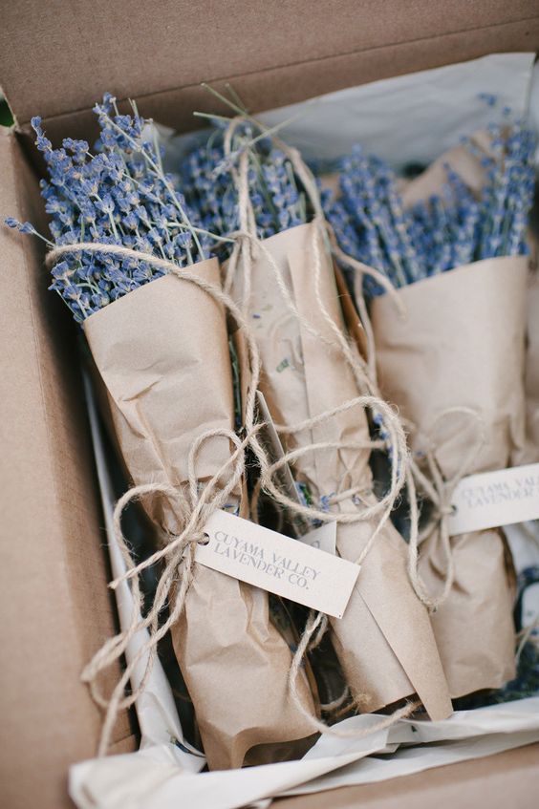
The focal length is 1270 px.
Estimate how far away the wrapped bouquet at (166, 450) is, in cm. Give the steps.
Opposite edges: (98, 107), (305, 738)
Real size ≈ 31.1 cm
Size in the image = √((305 - 98)² + (738 - 107)²) = 664 px
Depth = focal length · real size / size in the image = 1270 · 31.1 / 664 = 59.5 cm
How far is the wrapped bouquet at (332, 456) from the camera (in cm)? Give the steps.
Opposite edges: (244, 120), (409, 693)
Real size ≈ 29.1 cm
Size in the image = √((409 - 244)² + (693 - 120)²) = 596 px
Depth = focal length · real size / size in the image = 1270 · 29.1 / 596 = 62.0 cm
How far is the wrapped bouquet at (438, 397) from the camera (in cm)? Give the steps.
Opposite edges: (467, 137), (467, 696)
Real size ≈ 28.8 cm
Size in the image = 696 - 137 = 559 px
Depth = focal length · real size / size in the image = 1270 · 28.8 / 559 = 65.4 cm
